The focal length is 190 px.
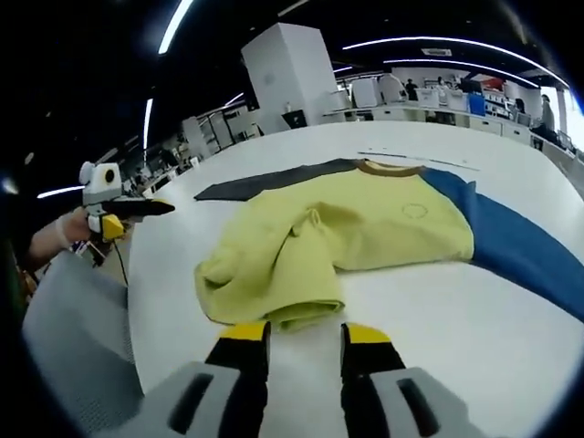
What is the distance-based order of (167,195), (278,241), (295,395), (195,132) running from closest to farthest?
(295,395) → (278,241) → (167,195) → (195,132)

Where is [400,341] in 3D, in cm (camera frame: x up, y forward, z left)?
(-7.5, 10.3, -6.7)

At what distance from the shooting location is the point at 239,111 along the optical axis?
4.517 m

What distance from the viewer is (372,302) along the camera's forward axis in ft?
0.442

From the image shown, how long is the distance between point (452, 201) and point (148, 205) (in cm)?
44.9

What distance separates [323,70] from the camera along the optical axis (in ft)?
8.023

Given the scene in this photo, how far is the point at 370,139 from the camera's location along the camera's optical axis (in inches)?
19.11

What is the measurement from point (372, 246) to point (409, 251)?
3.5cm

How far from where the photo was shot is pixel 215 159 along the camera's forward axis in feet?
3.649

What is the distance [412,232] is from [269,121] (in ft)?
11.325

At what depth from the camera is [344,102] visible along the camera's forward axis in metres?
2.149

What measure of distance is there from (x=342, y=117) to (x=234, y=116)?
3710 mm

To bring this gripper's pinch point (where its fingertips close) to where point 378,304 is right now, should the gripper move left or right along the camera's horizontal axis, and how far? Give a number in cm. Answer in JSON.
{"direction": "right", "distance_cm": 4.7}

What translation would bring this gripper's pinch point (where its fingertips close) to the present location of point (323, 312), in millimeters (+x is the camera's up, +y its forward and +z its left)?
(-5, 6, -5)

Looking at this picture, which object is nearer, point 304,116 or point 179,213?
point 179,213

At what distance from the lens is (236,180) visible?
50.2 centimetres

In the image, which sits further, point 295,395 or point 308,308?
point 308,308

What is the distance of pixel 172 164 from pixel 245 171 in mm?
5656

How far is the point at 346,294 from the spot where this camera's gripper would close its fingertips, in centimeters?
3.2

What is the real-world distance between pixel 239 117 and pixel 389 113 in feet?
14.613

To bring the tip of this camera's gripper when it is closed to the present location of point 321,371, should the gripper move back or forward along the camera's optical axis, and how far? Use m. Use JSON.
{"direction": "back", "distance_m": 0.024}

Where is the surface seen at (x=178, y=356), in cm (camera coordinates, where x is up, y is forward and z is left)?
(-12.3, 13.0, 12.2)

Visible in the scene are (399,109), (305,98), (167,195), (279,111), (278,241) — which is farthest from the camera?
(279,111)

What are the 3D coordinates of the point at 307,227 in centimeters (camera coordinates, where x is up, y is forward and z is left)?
(0.4, 18.2, -0.6)

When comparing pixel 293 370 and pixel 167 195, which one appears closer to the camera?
pixel 293 370

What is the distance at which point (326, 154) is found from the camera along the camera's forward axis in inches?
17.95

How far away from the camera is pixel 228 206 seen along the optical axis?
36.7 centimetres
